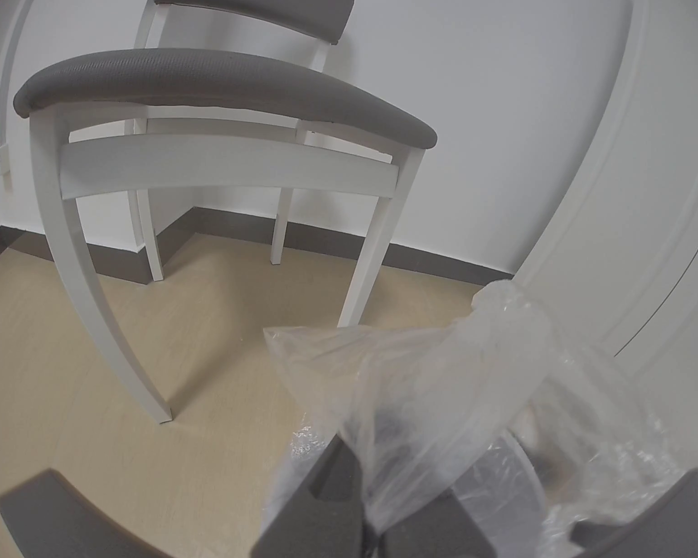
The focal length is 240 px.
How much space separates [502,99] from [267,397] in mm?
993

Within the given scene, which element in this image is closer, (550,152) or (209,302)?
(209,302)

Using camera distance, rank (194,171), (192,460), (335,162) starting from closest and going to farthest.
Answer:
(194,171) → (335,162) → (192,460)

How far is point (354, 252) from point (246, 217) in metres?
0.377

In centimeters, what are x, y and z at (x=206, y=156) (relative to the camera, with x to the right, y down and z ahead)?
(-10.6, -9.0, 14.9)

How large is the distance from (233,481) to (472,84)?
3.411 ft

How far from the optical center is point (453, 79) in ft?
1.656

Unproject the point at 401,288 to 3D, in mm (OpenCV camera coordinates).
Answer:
(174, 30, 765)

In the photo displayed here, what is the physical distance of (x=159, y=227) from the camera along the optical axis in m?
0.494

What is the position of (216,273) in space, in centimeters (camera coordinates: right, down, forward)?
(-36.0, -1.7, 59.8)

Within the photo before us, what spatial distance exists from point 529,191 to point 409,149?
0.789 m

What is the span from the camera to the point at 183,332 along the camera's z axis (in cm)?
43.2

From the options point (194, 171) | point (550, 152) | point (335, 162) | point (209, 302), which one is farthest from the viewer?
point (550, 152)

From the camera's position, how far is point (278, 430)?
338mm

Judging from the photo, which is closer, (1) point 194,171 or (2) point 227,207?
(1) point 194,171

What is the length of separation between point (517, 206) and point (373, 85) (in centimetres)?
66.5

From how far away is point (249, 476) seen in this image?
26.7cm

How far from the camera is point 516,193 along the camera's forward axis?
0.711 metres

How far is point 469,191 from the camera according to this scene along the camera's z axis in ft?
2.332

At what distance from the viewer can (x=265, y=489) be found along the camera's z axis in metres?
0.258

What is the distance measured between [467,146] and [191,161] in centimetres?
75.2

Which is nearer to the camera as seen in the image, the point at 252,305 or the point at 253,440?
the point at 253,440

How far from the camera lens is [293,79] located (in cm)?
13.0
